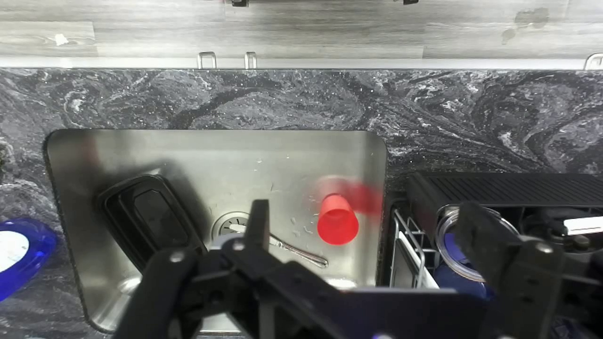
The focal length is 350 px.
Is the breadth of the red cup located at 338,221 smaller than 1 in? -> No
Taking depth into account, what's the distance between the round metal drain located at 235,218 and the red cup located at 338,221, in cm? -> 23.1 cm
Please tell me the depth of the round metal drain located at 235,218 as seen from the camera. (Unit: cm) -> 73.4 cm
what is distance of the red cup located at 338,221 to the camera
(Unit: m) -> 0.628 m
